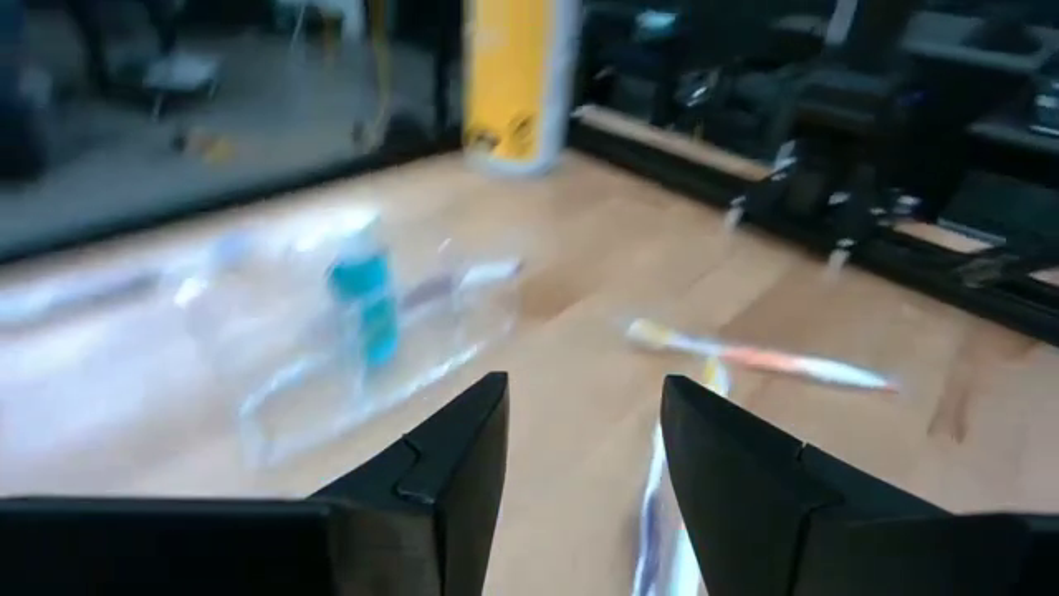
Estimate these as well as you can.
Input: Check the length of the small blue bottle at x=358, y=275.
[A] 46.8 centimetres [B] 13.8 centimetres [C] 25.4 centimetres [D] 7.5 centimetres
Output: D
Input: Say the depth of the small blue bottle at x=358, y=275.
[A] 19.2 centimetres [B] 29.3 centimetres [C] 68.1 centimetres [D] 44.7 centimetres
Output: B
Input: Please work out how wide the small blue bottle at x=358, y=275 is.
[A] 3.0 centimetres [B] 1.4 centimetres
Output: A
